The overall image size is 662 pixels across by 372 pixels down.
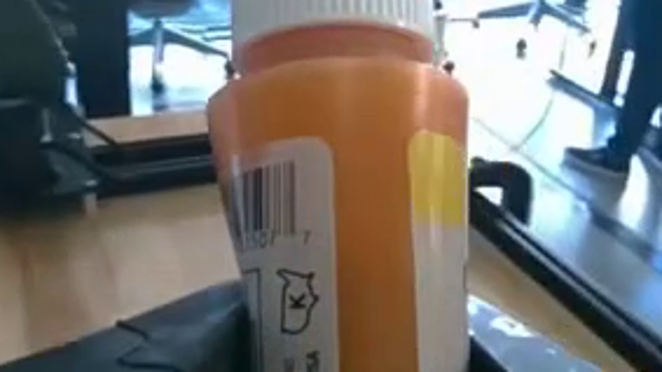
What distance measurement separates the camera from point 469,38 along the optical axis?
12.722 ft

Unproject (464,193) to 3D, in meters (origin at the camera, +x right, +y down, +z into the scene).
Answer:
(0.015, 0.001, 0.089)

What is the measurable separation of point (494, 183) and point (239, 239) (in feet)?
2.054

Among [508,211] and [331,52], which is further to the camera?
[508,211]

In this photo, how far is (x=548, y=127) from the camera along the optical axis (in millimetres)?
3107

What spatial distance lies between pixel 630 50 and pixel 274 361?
2.795 meters

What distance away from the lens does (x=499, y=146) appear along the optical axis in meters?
2.907

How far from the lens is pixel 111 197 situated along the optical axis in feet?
2.202

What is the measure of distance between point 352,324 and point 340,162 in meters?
0.017

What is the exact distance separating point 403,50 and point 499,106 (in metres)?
3.313

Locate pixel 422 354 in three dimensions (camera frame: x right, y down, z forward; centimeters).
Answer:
(0.9, 1.8, 8.0)

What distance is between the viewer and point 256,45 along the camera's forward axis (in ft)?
0.290

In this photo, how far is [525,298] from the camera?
57.8 cm

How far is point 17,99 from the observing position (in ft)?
1.990

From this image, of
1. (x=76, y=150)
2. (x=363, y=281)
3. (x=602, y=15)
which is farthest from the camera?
(x=602, y=15)

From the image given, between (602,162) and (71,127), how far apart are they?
97.40 inches

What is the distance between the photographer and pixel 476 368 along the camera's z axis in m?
0.084

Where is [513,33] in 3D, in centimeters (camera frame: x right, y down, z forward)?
(89.8, -75.6, 383.1)

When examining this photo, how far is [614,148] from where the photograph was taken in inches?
110.07

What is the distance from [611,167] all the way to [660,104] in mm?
279

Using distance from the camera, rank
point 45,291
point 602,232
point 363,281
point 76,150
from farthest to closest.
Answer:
point 602,232, point 76,150, point 45,291, point 363,281

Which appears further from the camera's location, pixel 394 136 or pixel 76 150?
pixel 76 150

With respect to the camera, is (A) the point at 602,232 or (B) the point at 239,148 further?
(A) the point at 602,232
